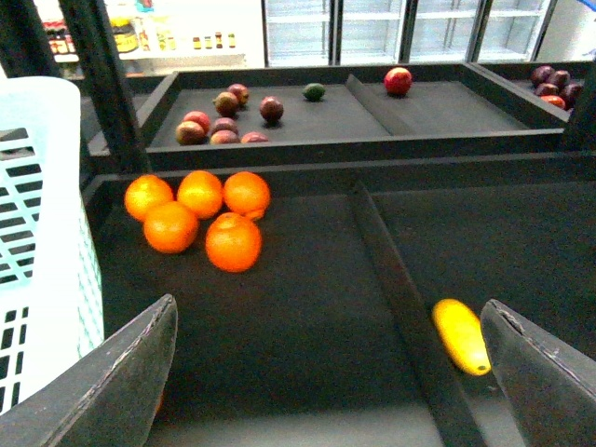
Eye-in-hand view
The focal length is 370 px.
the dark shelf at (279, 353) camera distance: 51.8 cm.
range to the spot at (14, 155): 30.5 cm.
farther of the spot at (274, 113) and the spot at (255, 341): The spot at (274, 113).
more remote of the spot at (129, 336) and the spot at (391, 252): The spot at (391, 252).
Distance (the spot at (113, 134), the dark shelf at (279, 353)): 55.6 cm.
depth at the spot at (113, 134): 74.8 cm.
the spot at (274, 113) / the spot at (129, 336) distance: 110.5 cm.
